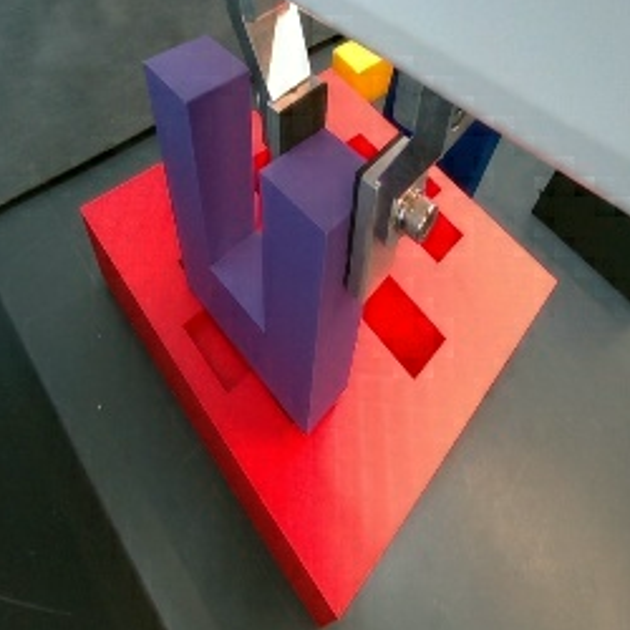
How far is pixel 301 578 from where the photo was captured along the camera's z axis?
190 mm

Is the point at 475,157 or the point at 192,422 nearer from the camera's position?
the point at 192,422

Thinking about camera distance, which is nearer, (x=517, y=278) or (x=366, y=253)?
(x=366, y=253)

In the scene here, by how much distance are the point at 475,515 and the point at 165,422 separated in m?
0.202

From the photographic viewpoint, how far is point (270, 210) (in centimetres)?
13.1

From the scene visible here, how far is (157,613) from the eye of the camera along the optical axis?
0.658 feet

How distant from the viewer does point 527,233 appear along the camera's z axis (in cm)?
38.2

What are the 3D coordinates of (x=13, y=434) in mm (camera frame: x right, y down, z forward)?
(-139, 42, 177)

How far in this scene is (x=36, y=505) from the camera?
6.43 inches

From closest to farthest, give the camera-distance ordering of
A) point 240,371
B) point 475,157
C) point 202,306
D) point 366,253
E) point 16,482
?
point 366,253, point 16,482, point 202,306, point 240,371, point 475,157

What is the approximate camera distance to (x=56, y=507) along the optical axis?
6.88 inches

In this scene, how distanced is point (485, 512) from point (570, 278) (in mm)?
205

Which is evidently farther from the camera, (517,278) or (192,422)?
(517,278)

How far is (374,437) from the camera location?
0.680 feet

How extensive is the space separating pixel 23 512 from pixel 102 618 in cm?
4.6

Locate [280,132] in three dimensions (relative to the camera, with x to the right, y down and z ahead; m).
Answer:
(-0.011, -0.045, 0.130)

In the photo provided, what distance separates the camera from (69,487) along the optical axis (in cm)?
19.3

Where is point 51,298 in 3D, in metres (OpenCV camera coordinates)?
(-0.186, -0.009, 0.271)

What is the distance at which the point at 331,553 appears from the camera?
7.03 inches

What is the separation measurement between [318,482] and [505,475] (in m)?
0.149

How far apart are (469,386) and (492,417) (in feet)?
0.237

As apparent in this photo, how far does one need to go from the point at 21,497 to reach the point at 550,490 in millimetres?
303

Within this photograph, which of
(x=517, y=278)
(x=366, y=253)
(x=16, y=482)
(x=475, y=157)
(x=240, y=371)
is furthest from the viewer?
(x=475, y=157)
